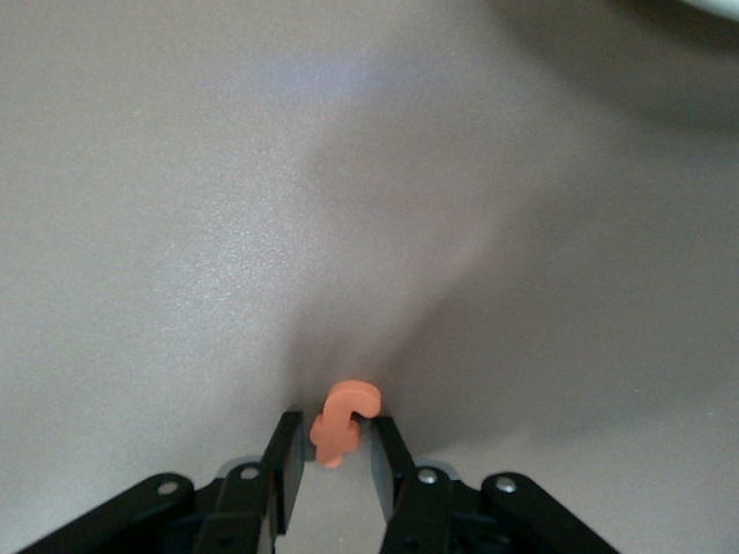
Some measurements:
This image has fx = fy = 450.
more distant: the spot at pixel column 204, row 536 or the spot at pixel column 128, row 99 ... The spot at pixel column 128, row 99
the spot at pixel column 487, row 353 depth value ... 14.7 cm
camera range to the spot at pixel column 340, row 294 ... 14.8 cm
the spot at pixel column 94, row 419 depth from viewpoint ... 16.6 cm
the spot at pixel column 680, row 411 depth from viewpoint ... 14.6 cm
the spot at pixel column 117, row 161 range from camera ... 14.5 cm
